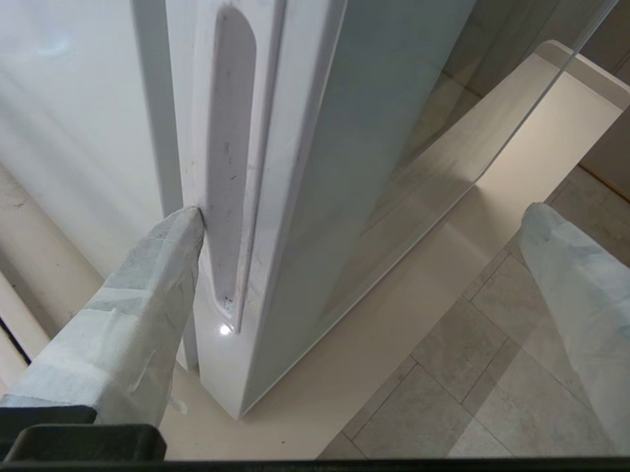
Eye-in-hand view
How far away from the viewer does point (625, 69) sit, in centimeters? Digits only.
171.7
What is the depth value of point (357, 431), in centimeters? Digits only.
124.1
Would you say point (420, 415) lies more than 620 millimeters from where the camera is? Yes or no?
yes
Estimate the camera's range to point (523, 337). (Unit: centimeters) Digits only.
154.0
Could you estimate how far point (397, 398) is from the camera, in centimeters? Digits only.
132.5
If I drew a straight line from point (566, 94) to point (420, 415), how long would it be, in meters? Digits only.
1.012
